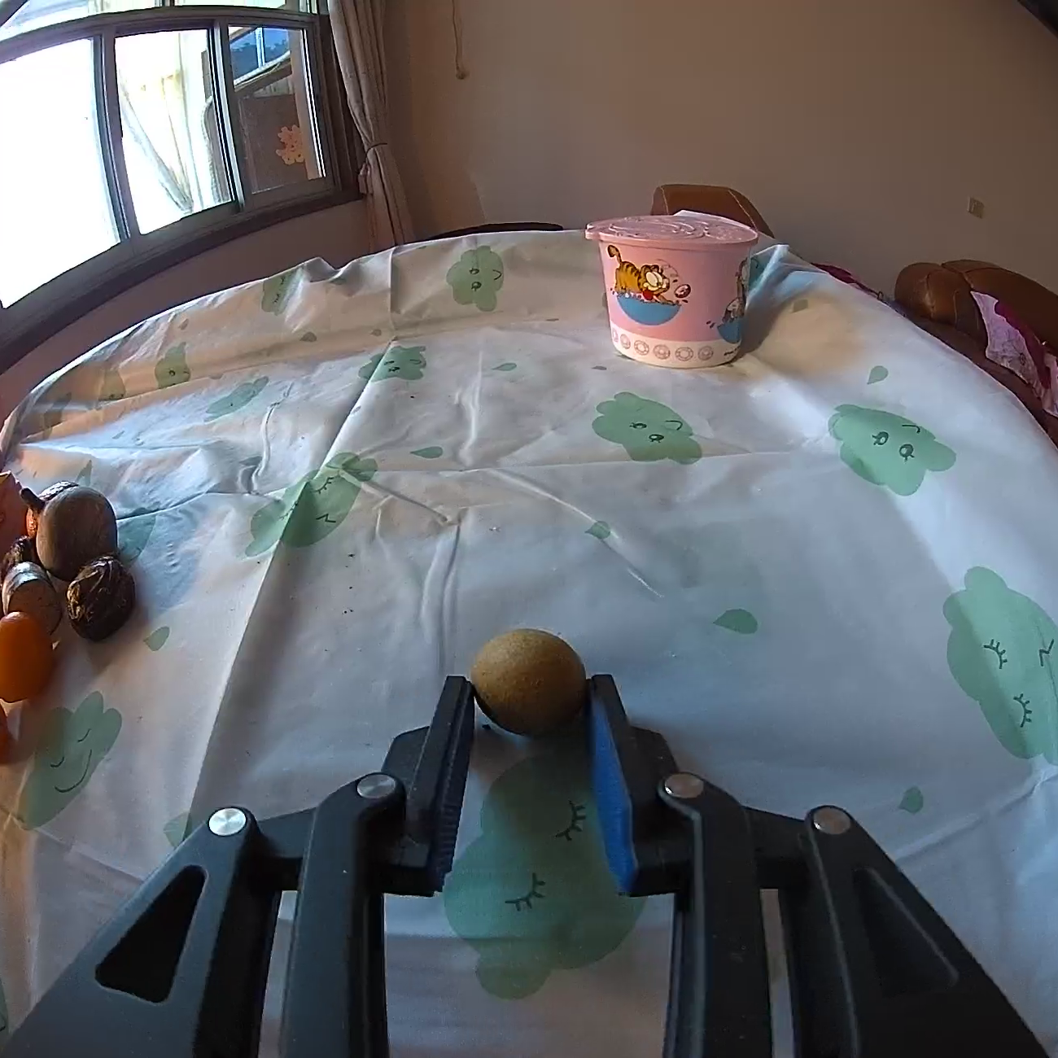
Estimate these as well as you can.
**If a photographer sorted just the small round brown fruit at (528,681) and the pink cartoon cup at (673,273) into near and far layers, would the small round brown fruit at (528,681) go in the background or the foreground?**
the foreground

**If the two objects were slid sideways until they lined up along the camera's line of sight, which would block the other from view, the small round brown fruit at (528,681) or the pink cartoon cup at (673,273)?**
the small round brown fruit

